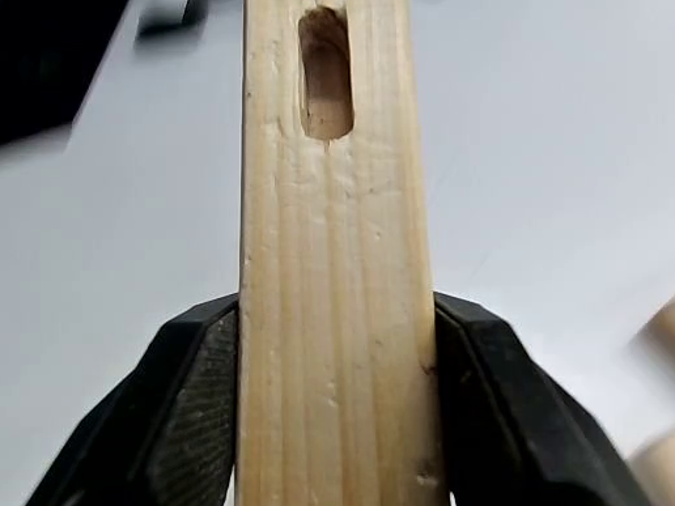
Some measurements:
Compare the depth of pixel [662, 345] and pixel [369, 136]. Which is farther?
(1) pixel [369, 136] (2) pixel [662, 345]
(2)
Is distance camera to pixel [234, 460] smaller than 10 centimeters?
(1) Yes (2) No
(1)
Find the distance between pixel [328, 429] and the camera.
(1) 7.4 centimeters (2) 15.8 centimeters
(1)
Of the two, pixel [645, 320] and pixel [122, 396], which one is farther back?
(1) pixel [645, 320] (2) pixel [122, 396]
(1)
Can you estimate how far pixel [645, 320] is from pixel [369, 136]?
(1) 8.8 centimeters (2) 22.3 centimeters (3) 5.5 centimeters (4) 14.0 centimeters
(2)
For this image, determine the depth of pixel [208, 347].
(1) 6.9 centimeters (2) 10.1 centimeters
(1)
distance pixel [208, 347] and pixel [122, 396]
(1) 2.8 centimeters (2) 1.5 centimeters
(2)
